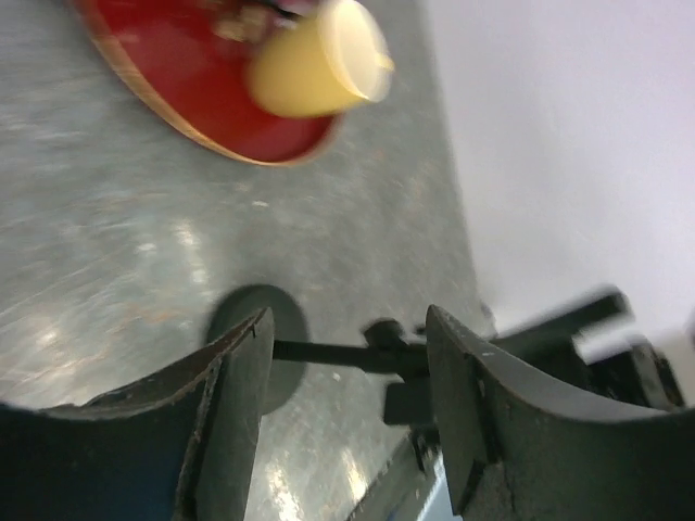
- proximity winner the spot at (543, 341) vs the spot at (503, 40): the spot at (543, 341)
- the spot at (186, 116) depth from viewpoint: 0.325 metres
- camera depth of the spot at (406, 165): 0.632 metres
